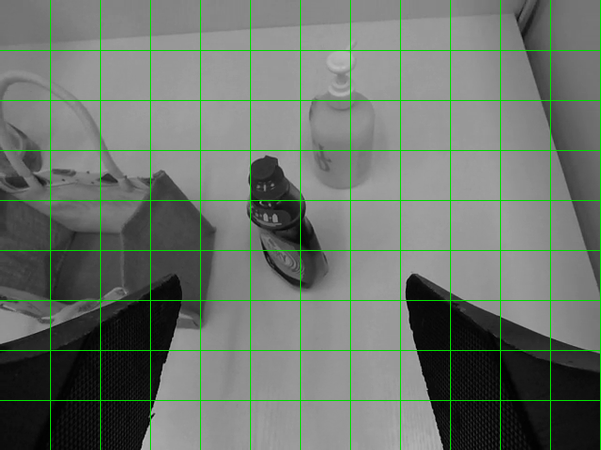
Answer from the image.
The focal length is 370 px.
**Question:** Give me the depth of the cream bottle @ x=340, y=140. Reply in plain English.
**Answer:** It's about 41.8 cm away.

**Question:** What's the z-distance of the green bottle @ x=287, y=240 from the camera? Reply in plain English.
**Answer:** 34.7 cm or so.

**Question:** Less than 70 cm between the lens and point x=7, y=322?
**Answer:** yes

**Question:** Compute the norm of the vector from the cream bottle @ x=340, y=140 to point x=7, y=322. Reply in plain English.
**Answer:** Just about 49.1 cm.

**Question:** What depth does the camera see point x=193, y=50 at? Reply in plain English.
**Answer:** Looks like 68.3 cm.

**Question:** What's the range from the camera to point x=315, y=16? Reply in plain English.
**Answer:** Estimated at 66.5 cm.

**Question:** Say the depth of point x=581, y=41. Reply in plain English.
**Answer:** Approximately 49.9 cm.

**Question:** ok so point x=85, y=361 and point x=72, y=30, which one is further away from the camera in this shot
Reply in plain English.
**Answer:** Point x=72, y=30, I'd say.

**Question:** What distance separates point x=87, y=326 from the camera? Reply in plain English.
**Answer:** 9.0 cm or so.

